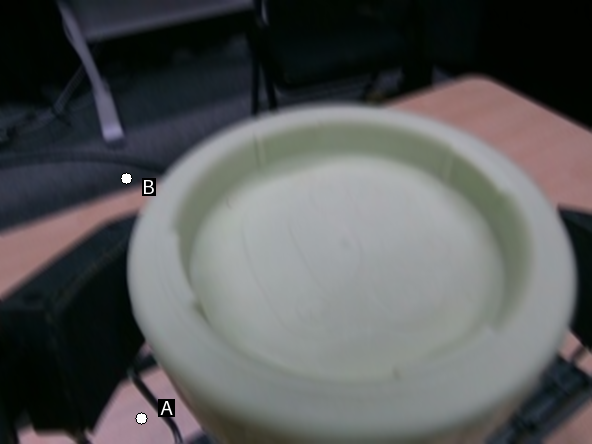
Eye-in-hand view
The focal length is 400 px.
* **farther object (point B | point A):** point B
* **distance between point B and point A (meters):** 1.32
